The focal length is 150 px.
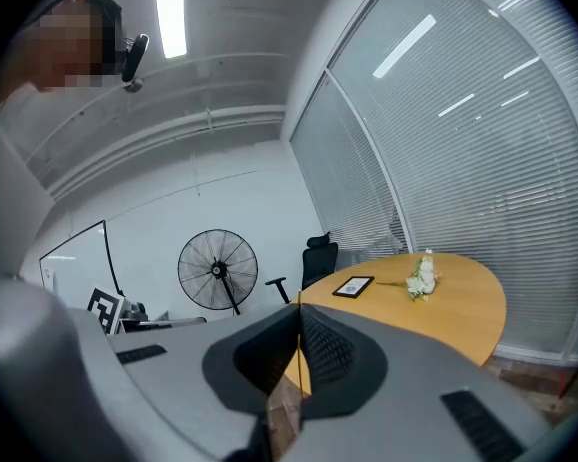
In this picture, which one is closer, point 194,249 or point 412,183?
point 412,183

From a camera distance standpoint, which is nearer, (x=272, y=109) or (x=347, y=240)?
(x=347, y=240)

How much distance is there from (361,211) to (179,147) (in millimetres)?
2482

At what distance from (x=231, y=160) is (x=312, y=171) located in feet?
3.718

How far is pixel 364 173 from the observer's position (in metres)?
1.041

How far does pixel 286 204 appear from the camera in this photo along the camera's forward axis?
6.505 feet

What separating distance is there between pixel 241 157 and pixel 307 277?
181.0 cm

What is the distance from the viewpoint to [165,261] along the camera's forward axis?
1544 millimetres

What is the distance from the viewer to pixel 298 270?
6.245ft

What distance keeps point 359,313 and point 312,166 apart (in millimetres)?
1555

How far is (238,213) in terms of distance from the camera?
184.0 cm

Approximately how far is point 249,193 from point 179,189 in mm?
930

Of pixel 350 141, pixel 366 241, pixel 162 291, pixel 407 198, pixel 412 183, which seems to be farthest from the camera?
pixel 162 291

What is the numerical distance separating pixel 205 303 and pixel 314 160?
1.837m

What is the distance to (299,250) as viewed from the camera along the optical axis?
1.936 metres

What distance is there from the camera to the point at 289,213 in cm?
197.3

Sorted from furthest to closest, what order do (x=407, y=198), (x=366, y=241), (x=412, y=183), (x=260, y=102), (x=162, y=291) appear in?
(x=260, y=102)
(x=162, y=291)
(x=366, y=241)
(x=407, y=198)
(x=412, y=183)

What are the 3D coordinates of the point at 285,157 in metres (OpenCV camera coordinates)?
(-0.060, -1.087, 2.097)

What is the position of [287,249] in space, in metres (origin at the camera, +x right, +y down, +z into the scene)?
(-0.020, 0.236, 1.911)

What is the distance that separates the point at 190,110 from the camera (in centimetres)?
153.8

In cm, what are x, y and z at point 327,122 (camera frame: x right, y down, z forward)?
(34.4, -100.3, 118.3)

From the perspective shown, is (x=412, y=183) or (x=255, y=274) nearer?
(x=412, y=183)

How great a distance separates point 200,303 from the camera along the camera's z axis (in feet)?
3.888
